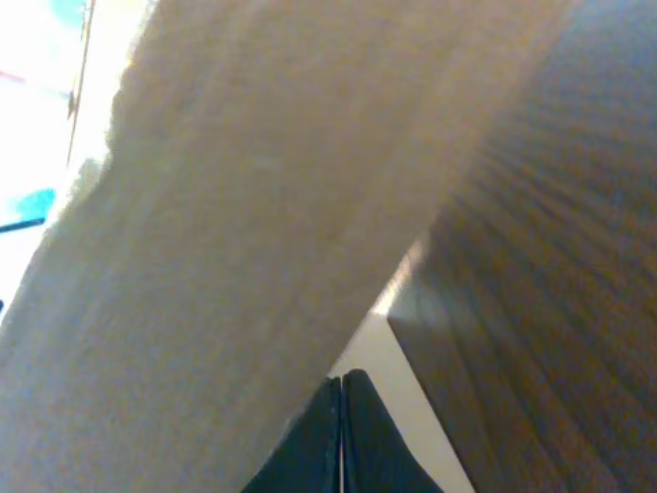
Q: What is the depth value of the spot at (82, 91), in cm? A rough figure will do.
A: 90 cm
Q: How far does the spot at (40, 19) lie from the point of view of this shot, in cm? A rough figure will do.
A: 86 cm
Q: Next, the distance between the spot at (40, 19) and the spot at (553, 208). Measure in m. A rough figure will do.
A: 1.04 m
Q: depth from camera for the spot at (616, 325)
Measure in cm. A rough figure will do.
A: 11 cm
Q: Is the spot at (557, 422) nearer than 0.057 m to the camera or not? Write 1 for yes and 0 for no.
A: 0
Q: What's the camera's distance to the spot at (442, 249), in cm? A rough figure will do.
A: 22 cm
